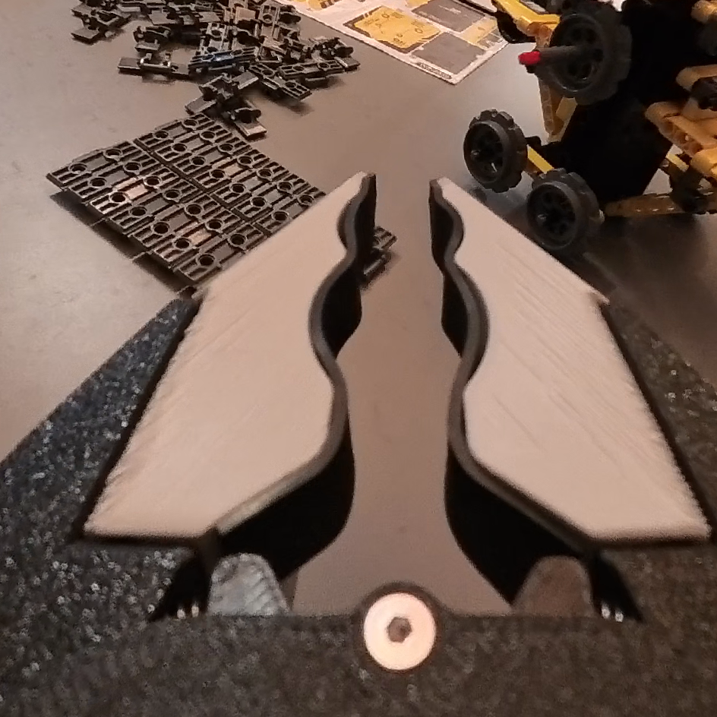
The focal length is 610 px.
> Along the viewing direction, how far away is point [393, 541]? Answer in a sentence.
Point [393, 541] lies at roughly 190 millimetres from the camera.
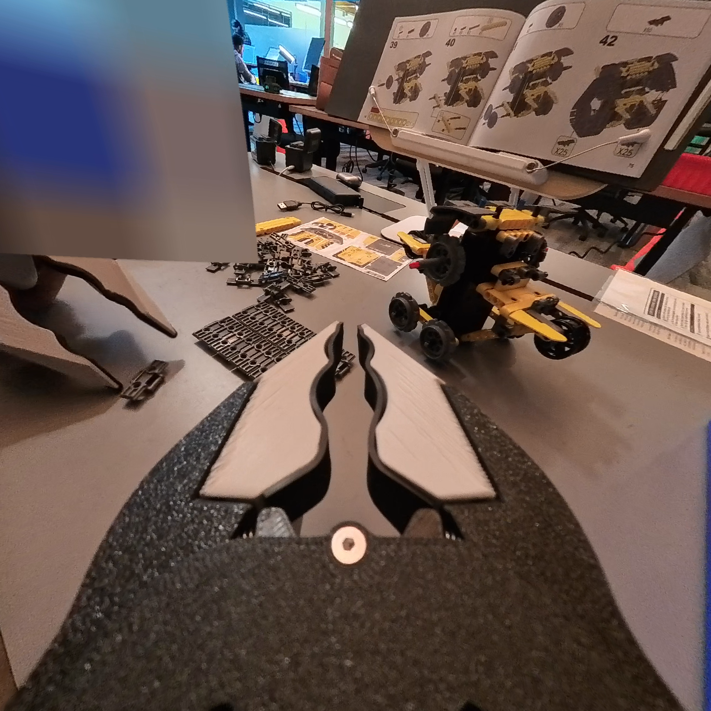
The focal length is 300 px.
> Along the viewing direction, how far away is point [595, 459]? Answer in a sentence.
Point [595, 459] lies at roughly 222 millimetres from the camera.
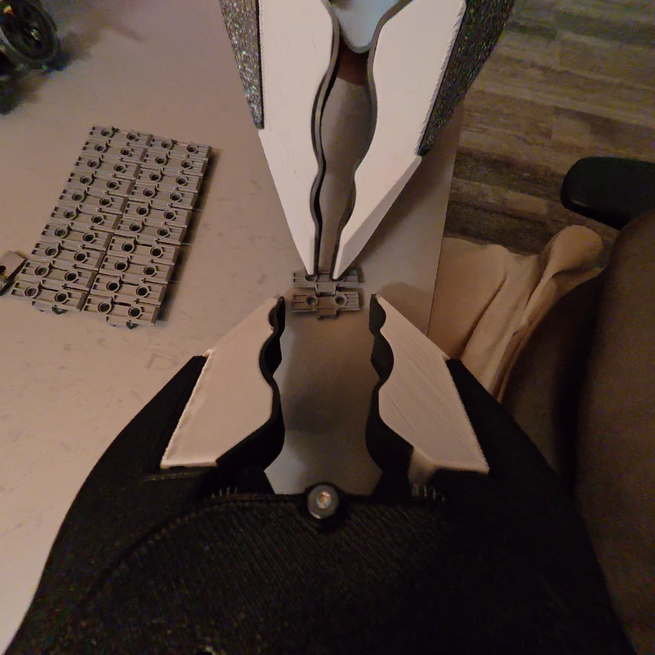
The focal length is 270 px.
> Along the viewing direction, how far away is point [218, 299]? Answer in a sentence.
Point [218, 299] lies at roughly 157 millimetres from the camera.
